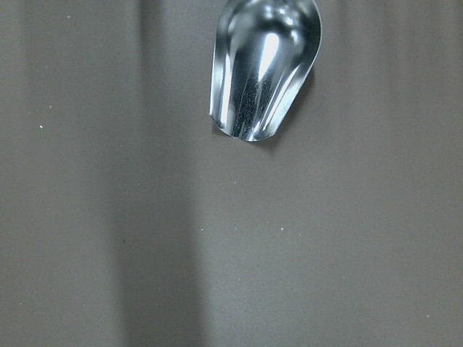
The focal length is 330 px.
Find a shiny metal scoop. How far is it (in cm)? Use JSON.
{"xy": [268, 43], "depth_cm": 31.8}
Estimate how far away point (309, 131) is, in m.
0.344
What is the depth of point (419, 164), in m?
0.342
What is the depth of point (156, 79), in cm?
34.7
